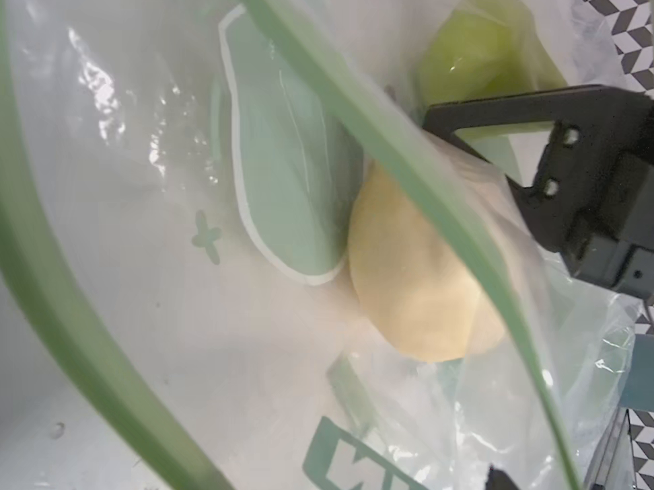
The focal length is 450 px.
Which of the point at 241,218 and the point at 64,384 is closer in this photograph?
the point at 64,384

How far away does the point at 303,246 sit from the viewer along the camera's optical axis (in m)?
0.174

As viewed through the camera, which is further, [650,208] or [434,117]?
[434,117]

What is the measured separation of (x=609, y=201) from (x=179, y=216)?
0.536 ft

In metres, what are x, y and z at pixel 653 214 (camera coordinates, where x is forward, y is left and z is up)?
(0.163, -0.115, 0.011)

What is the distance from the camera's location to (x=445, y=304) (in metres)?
0.169

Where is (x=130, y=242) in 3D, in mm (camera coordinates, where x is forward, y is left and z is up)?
(129, 57, 1)

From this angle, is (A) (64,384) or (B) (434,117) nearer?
(A) (64,384)

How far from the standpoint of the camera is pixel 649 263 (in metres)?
0.168

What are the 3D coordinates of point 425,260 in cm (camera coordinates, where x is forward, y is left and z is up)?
(16.4, -3.5, -0.5)

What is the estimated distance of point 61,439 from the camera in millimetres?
119

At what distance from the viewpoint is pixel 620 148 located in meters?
0.181

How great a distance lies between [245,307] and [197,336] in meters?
0.019

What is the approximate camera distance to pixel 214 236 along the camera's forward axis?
14.6 centimetres

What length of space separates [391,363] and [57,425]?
14.3 cm

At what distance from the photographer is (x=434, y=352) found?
0.180m

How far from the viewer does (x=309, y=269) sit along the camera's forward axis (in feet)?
0.583

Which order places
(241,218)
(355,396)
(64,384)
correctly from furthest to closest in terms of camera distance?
(355,396), (241,218), (64,384)

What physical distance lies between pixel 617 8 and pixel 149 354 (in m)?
0.680

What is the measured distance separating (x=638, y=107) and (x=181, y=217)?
0.175 meters

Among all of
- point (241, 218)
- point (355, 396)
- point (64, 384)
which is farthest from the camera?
point (355, 396)

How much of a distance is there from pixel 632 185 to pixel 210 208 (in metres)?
0.152

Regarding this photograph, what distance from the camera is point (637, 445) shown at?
688mm
